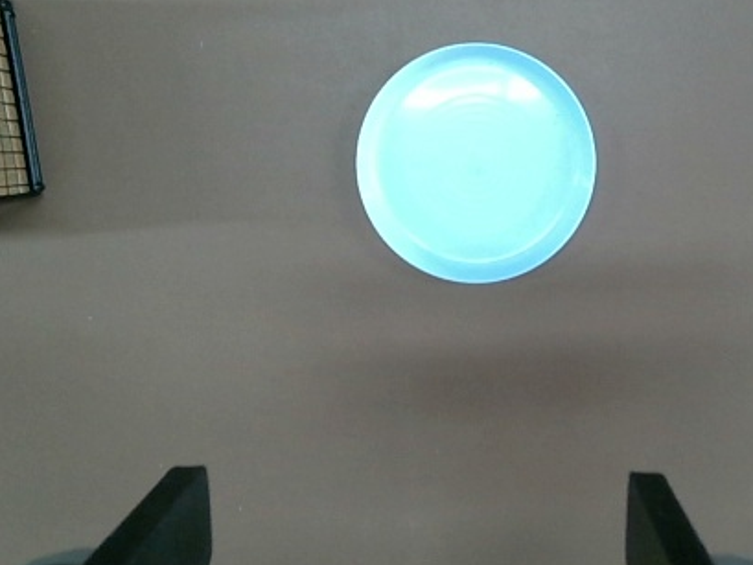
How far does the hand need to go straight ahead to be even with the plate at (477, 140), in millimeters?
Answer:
The plate at (477, 140): 410 mm.
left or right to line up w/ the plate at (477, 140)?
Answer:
Easy: right.
